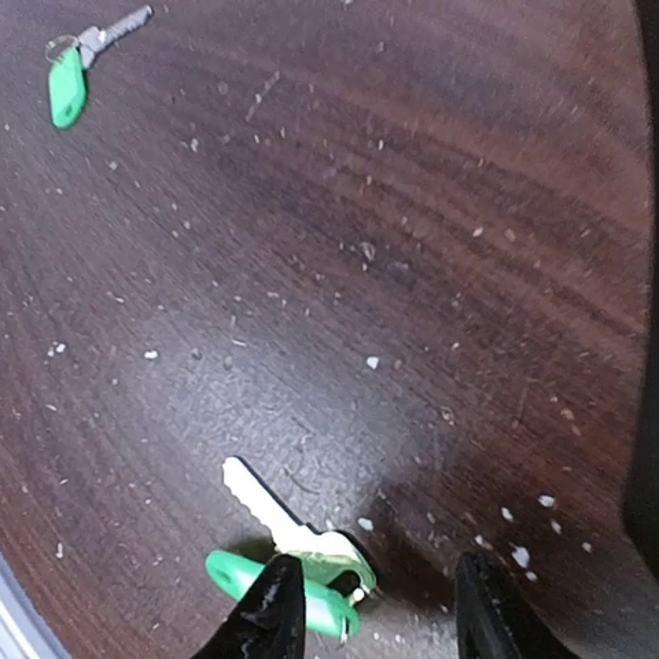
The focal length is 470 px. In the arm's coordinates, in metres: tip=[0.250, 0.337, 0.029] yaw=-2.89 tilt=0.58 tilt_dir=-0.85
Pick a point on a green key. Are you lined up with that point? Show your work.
Green key: pixel (321, 603)
Spot straight below the gripper: (399, 548)
Offset right in the picture ≈ -0.015 m
Offset up in the picture ≈ -0.012 m
Picture right, in the arm's axes = (cos(yaw), sin(yaw)) = (cos(-2.89), sin(-2.89)) = (-0.969, -0.249)
Picture up, in the arm's axes = (-sin(yaw), cos(yaw)) = (0.249, -0.969)
Move = offset right * picture right + offset up * picture up = -0.015 * (-0.969, -0.249) + (-0.012) * (0.249, -0.969) = (0.012, 0.015) m
Goal = tip + move = (0.250, 0.337) + (0.012, 0.015) = (0.262, 0.352) m
Length of the move = sqrt(0.012^2 + 0.015^2) = 0.019 m
Lined up (within 0.02 m)? 0.019 < 0.02, so yes
